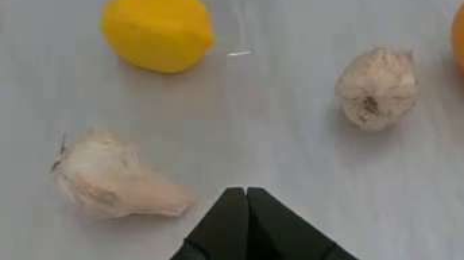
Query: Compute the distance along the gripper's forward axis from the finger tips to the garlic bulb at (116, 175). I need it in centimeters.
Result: about 8.3 centimeters
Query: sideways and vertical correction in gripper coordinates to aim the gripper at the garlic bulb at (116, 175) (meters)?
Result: 0.052 meters to the left, 0.035 meters down
